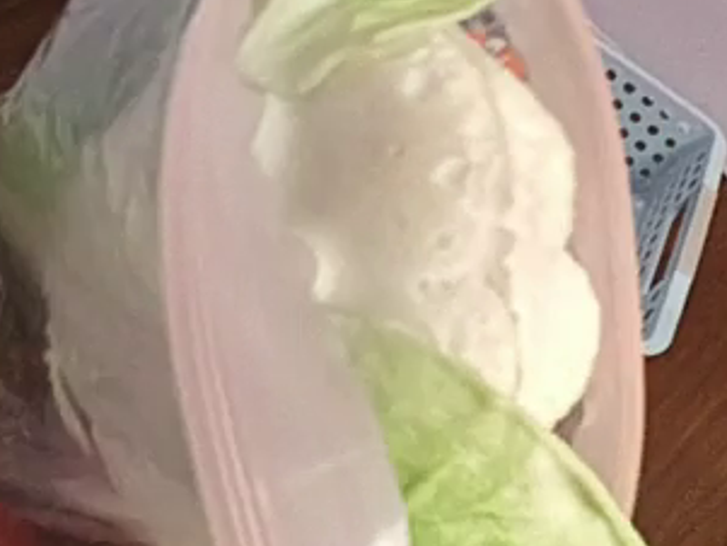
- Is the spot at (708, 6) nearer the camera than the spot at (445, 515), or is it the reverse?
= spot at (445, 515)
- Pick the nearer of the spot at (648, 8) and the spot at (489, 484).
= spot at (489, 484)
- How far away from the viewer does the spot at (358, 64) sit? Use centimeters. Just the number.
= 11.5
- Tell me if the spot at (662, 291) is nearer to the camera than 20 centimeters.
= no
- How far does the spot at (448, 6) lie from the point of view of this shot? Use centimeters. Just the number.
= 11.8
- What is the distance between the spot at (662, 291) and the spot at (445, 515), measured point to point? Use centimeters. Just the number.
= 33.6
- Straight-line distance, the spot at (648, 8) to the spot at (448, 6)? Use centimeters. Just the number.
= 60.2
